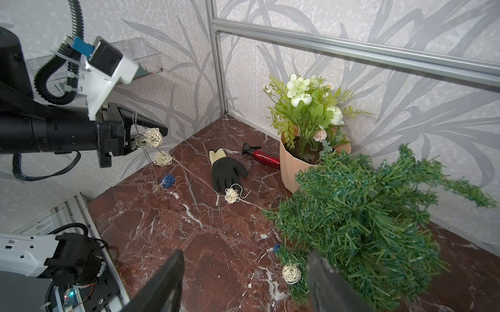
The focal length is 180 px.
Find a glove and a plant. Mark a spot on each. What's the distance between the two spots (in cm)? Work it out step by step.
Glove: pixel (228, 169), depth ≈ 66.4 cm
Plant: pixel (355, 213), depth ≈ 25.0 cm
Gap across the image ≈ 22.1 cm
Depth gap = 66.4 − 25.0 = 41.4 cm
Total distance = √(gap across the image² + depth gap²) = √(22.1² + 41.4²) = 46.9 cm
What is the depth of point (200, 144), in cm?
80.9
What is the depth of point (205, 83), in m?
0.864
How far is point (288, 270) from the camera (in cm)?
30.5
